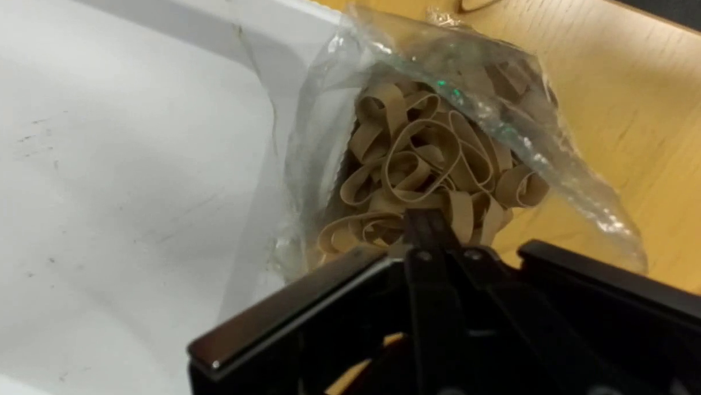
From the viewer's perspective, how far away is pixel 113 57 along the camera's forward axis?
24.5cm

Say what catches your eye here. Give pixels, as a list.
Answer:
- rubber bands (433,154)

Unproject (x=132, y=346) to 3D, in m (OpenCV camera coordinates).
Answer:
(-0.152, 0.104, 0.298)

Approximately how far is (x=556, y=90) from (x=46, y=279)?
0.423 meters

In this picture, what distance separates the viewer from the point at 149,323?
0.291 meters

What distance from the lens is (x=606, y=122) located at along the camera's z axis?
37.0 cm

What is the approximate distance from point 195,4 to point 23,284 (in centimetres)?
22.7

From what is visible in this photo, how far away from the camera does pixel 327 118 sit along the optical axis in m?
0.235

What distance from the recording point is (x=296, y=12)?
0.729ft

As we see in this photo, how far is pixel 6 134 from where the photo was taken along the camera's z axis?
0.267 metres

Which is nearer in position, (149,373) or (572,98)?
(149,373)

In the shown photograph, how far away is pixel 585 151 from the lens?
0.377 metres

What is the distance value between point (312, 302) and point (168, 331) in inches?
9.04

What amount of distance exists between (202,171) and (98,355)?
6.42 inches

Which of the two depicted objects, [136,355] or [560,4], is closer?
[136,355]

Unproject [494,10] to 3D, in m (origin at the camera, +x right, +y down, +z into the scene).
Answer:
(0.123, -0.160, 0.359)

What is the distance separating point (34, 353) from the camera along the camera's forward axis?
0.311 m

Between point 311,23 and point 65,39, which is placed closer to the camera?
point 311,23
